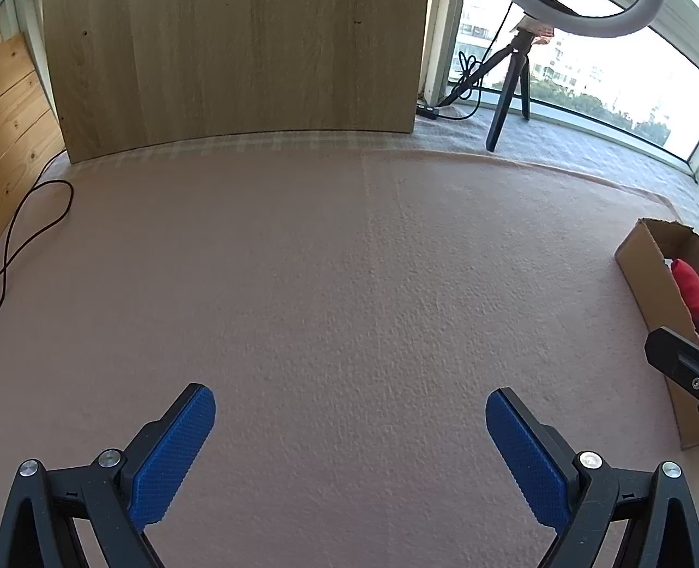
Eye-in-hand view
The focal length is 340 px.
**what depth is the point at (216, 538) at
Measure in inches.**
6.1 in

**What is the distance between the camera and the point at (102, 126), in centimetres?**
35.9 cm

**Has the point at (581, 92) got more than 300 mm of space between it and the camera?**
Yes

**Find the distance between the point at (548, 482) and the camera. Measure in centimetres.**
6.1 cm

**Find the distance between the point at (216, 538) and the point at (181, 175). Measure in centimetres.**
37.4 cm

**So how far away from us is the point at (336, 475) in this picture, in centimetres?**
18.8 cm

